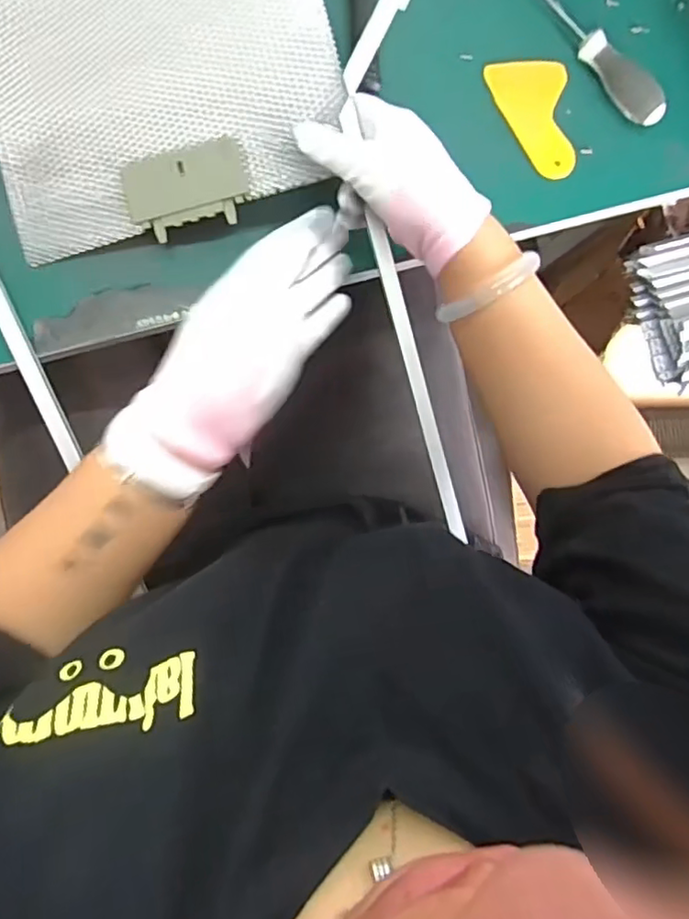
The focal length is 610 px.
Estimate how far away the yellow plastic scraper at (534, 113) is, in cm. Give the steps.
Edges: (547, 60), (547, 180)
Actual span ≈ 10.1 cm
Span in pixels = 180 - 60 = 120 px
Distance from the camera = focal length * actual span / span in pixels = 610 * 10.1 / 120 = 51.3 cm
